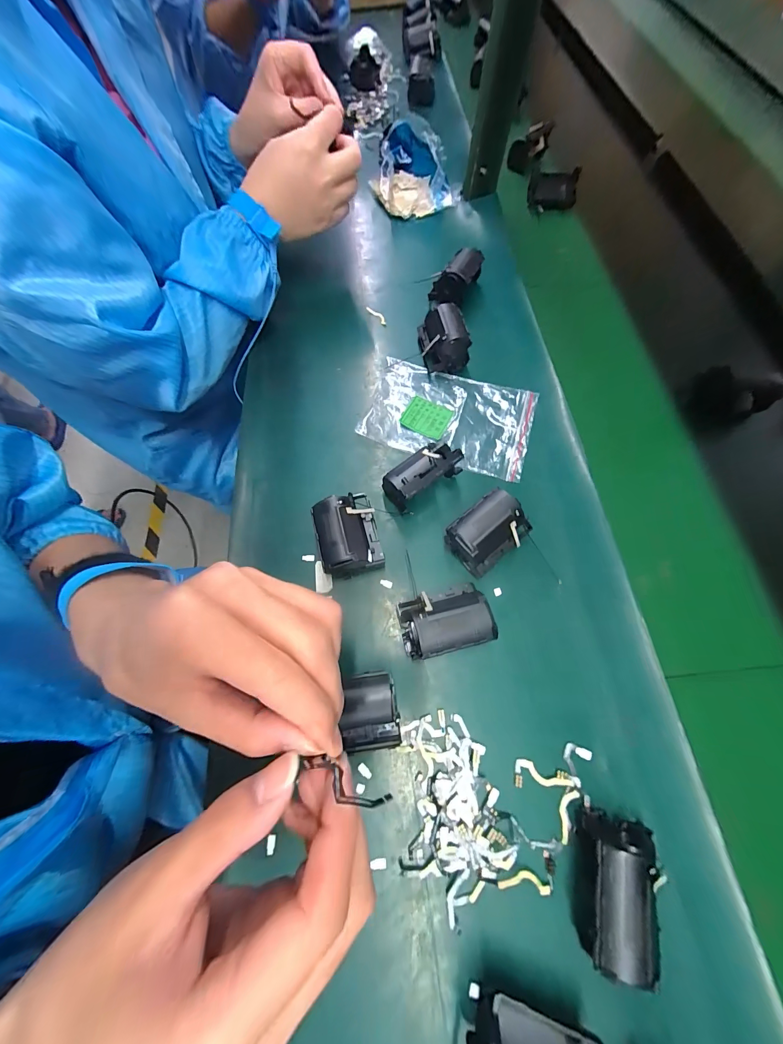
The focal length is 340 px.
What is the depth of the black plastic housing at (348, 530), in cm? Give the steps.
Endpoints: (331, 495), (348, 577)
Actual size ≈ 7.5 cm
Size in the image = √((348 - 331)² + (577 - 495)²) = 84 px
Depth = focal length × actual size / size in the image = 340 × 7.5 / 84 = 30.4 cm
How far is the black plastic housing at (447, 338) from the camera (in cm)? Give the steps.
Endpoints: (444, 303), (444, 373)
Actual size ≈ 8.1 cm
Size in the image = 373 - 303 = 70 px
Depth = focal length × actual size / size in the image = 340 × 8.1 / 70 = 39.3 cm
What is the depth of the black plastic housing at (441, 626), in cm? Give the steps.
Endpoints: (401, 631), (490, 608)
Actual size ≈ 7.6 cm
Size in the image = √((490 - 401)² + (631 - 608)²) = 92 px
Depth = focal length × actual size / size in the image = 340 × 7.6 / 92 = 28.1 cm
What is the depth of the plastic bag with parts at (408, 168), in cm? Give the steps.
Endpoints: (396, 120), (426, 217)
Actual size ≈ 15.0 cm
Size in the image = √((426 - 396)² + (217 - 120)²) = 102 px
Depth = focal length × actual size / size in the image = 340 × 15.0 / 102 = 50.0 cm
